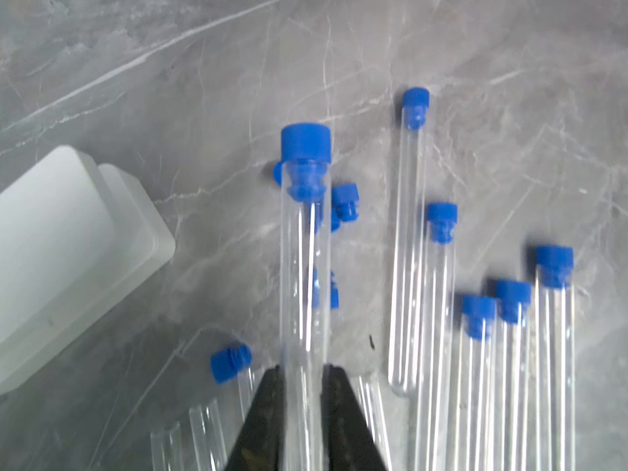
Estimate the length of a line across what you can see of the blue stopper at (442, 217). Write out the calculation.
Real span ≈ 2.2 cm
Edges: (442, 202), (442, 243)
Span in pixels = 243 - 202 = 41 px
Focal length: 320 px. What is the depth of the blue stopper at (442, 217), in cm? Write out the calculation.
Distance = focal length * real span / span in pixels = 320 * 2.2 / 41 = 17.2 cm
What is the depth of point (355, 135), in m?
0.201
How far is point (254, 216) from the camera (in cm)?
20.1
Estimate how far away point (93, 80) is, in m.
0.239
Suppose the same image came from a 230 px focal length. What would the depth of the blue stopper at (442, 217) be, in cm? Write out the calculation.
Distance = focal length * real span / span in pixels = 230 * 2.2 / 41 = 12.3 cm
